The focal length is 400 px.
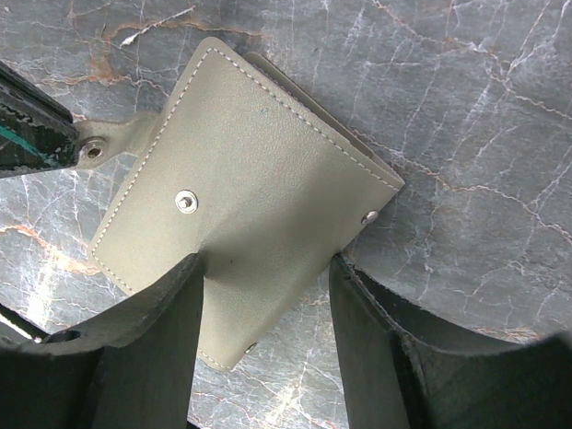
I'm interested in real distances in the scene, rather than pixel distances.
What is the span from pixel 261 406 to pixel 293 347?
0.119ft

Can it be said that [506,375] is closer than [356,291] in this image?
Yes

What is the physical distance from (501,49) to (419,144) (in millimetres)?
37

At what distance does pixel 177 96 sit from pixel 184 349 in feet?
0.269

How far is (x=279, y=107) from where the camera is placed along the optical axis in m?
0.126

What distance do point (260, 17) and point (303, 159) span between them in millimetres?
54

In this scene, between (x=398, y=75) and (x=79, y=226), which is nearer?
(x=398, y=75)

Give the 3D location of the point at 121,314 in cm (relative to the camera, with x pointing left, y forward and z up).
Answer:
(3.7, 8.7, -2.2)

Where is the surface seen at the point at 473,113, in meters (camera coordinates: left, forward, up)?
(-0.061, 0.132, 0.033)

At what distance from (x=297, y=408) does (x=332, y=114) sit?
12.7cm

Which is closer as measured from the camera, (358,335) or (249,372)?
(358,335)

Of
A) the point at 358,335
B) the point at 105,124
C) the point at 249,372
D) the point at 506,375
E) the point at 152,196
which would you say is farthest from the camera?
the point at 249,372

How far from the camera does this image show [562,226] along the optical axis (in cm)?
13.5

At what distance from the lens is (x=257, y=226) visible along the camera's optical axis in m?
0.139

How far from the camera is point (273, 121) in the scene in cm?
12.8

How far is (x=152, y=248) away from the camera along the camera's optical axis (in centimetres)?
15.3

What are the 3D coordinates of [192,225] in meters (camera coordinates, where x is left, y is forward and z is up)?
(0.034, 0.145, -0.004)

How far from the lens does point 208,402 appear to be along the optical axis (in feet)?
0.614

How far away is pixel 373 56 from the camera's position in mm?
134

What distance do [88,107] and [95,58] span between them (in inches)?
0.78

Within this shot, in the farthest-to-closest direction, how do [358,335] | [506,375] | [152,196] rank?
[152,196]
[358,335]
[506,375]

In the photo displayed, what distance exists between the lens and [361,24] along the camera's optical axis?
5.23 inches

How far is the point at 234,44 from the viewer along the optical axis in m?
0.143
